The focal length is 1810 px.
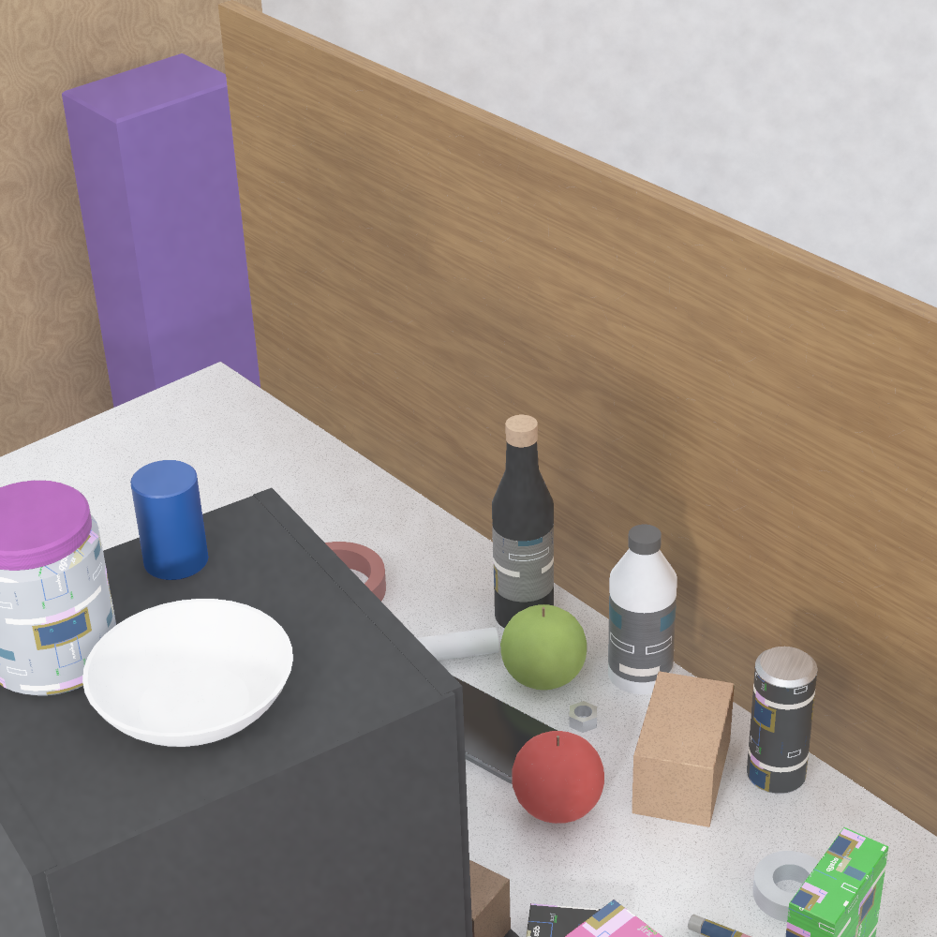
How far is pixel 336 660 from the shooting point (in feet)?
3.870

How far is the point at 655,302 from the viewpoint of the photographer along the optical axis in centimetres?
166.9

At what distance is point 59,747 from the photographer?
111.9 centimetres

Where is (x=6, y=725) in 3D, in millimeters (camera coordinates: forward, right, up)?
(1137, -291, -162)

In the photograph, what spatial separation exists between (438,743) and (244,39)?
1118mm

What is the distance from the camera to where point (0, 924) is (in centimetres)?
122.2

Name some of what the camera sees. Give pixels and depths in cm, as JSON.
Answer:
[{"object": "can", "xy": [781, 720], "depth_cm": 156.0}, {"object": "bowl", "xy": [188, 671], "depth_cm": 116.8}]

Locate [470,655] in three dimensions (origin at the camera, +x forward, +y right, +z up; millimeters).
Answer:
(1772, 2, -183)

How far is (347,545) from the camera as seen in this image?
1896mm

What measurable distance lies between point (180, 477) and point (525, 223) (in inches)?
25.44

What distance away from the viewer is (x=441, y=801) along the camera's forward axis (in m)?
1.193

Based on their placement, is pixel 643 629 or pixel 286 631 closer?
pixel 286 631

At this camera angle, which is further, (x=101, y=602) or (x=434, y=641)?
(x=434, y=641)

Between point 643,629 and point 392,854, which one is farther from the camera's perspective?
point 643,629

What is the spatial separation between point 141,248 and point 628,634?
1.126m

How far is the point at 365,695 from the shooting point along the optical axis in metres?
1.150

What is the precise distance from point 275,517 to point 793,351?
1.654 feet

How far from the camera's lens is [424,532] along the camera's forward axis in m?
1.952
